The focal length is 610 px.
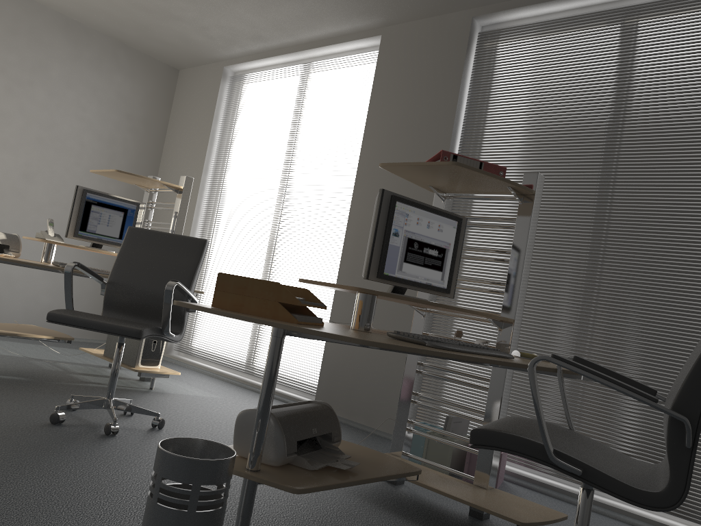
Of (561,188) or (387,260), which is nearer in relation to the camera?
(387,260)

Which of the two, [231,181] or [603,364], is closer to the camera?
[603,364]

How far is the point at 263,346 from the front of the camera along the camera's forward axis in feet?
17.2

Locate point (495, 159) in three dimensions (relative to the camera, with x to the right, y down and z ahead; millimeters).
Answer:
(951, -678, 3969)

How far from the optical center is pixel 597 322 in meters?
3.37

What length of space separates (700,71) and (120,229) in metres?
3.86

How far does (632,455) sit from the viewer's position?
315cm

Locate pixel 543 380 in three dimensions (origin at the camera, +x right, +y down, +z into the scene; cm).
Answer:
(112, 68, 351)

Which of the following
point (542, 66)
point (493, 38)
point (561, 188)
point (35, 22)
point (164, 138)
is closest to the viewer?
point (561, 188)

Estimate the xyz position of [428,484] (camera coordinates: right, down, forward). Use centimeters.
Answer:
(33, 93, 256)

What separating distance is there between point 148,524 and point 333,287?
1.08m

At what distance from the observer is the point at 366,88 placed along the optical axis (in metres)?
4.84

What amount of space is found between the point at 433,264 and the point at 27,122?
4496 millimetres

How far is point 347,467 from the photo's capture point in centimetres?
197

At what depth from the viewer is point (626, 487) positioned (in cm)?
153

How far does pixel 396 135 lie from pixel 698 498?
290cm

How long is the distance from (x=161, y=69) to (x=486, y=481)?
5448mm

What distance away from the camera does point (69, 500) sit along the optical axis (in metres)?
2.06

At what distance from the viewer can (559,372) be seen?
2.11 m

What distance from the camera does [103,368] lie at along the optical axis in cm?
471

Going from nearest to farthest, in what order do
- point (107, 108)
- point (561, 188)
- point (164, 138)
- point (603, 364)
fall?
point (603, 364), point (561, 188), point (107, 108), point (164, 138)

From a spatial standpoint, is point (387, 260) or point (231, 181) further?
point (231, 181)

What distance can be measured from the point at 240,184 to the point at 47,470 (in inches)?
144
